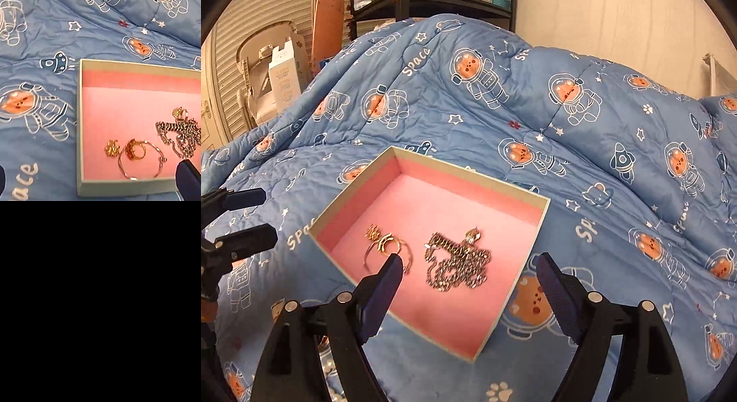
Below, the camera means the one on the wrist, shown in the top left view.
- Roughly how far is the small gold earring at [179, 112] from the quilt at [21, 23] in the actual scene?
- 28.9 centimeters
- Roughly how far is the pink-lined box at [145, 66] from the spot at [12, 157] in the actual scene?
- 19.1 centimeters
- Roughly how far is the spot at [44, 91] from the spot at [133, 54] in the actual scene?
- 19.4 centimeters
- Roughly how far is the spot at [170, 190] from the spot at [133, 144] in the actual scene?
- 6.9 centimeters
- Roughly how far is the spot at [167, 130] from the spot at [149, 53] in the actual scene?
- 20.2 centimeters
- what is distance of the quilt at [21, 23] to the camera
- It's about 33.1 centimeters away.
